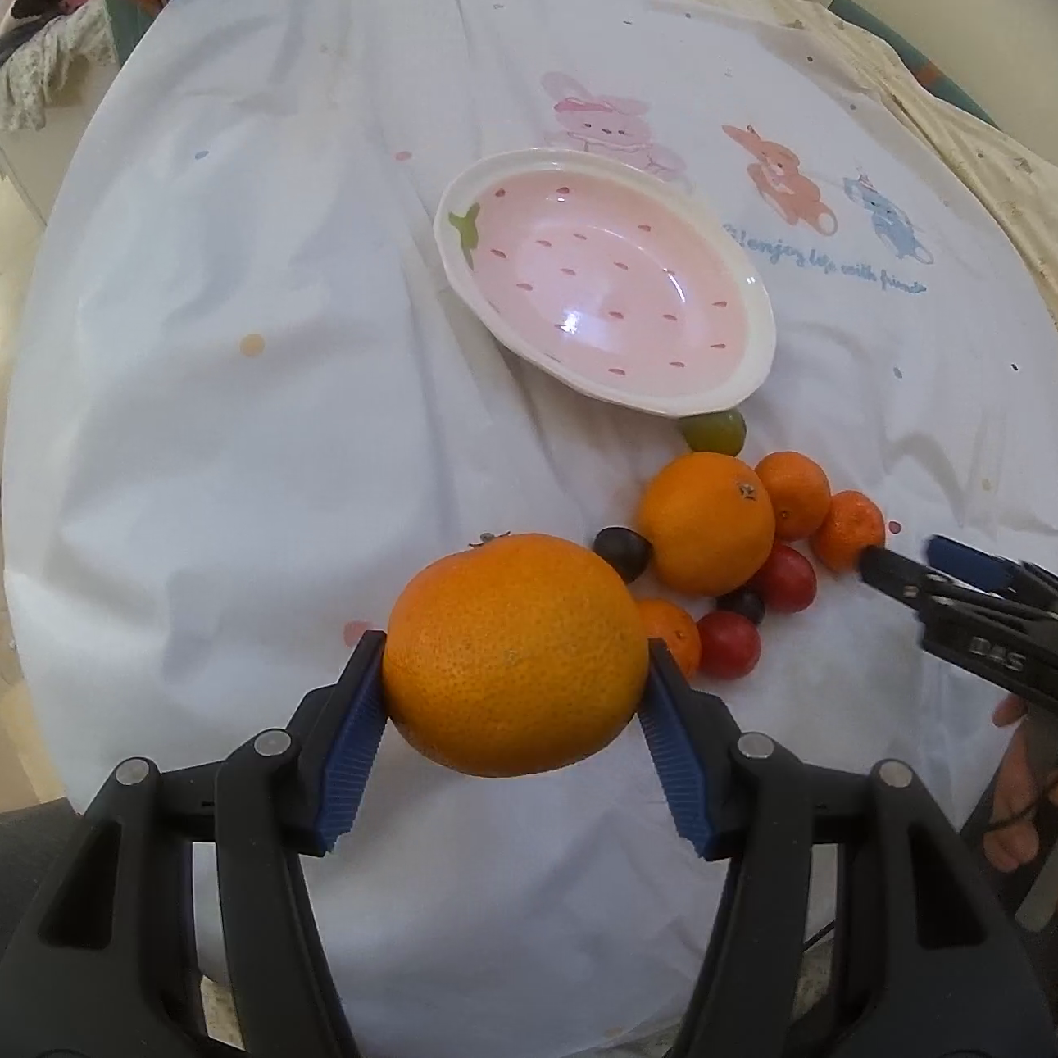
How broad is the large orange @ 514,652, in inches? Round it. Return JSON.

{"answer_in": 2}

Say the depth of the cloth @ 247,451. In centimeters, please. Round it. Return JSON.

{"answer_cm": 18}

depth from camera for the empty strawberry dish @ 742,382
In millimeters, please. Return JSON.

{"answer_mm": 234}

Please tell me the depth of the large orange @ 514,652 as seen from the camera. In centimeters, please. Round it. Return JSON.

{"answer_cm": 9}

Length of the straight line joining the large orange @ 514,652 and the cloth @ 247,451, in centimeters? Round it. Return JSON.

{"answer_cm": 14}

